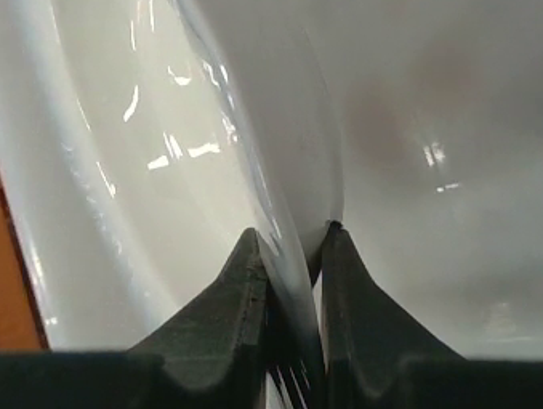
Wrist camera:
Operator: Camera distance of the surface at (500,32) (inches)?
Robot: I'd say 8.1 in.
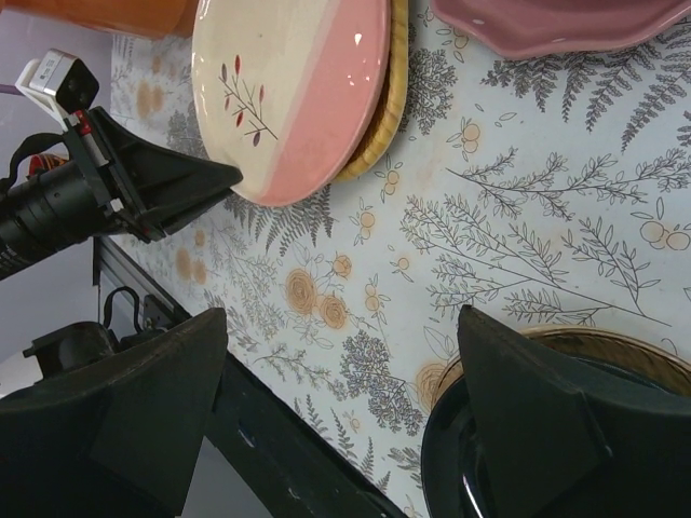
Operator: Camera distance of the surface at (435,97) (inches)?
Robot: I'd say 10.1 in.
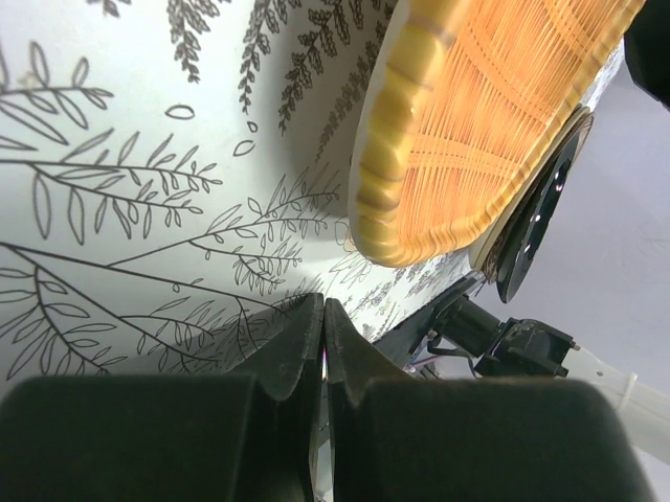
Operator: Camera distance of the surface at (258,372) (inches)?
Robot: I'd say 3.1 in.
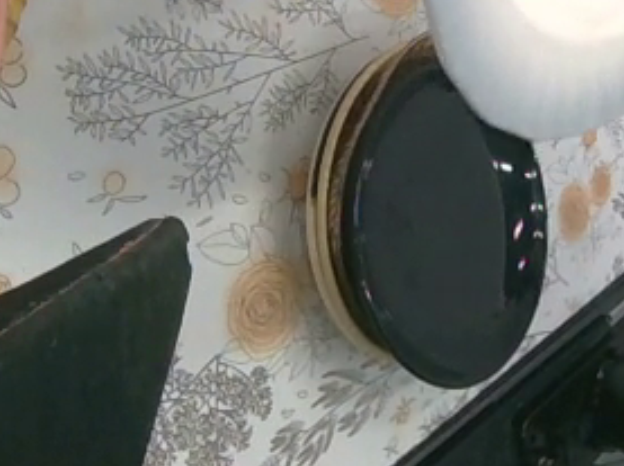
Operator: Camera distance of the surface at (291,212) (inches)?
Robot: I'd say 15.3 in.
